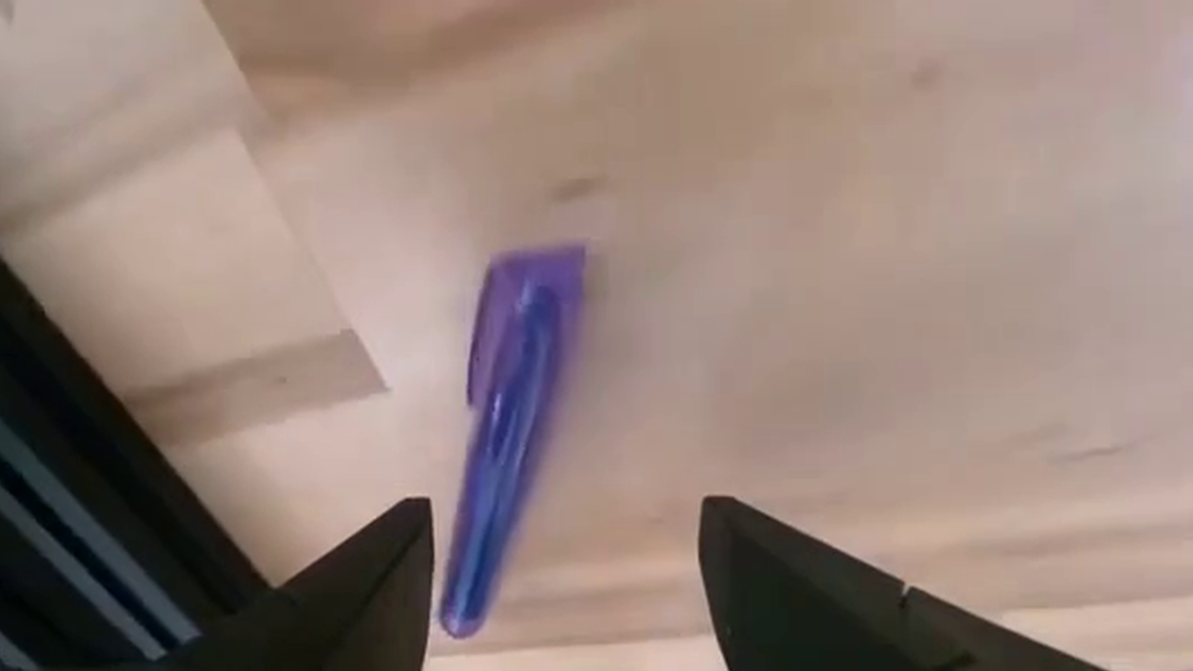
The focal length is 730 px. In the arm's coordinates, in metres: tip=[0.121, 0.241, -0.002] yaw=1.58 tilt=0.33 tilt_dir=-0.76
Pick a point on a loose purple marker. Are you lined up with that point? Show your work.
Loose purple marker: pixel (509, 430)
Where the gripper would land: (589, 471)
Error right in the image ≈ -0.012 m
Error up in the image ≈ 0.011 m
Image right, in the arm's axes = (cos(yaw), sin(yaw)) = (cos(1.58), sin(1.58)) = (-0.009, 1.000)
Image up, in the arm's axes = (-sin(yaw), cos(yaw)) = (-1.000, -0.009)
Move = error right · image right + error up · image up = -0.012 · (-0.009, 1.000) + 0.011 · (-1.000, -0.009) = (-0.011, -0.012) m
New position = tip + move = (0.121, 0.241) + (-0.011, -0.012) = (0.110, 0.229) m
Distance to move = √((-0.011)² + (-0.012)²) = 0.016 m
Lined up (within 0.02 m)? 0.016 < 0.02, so yes
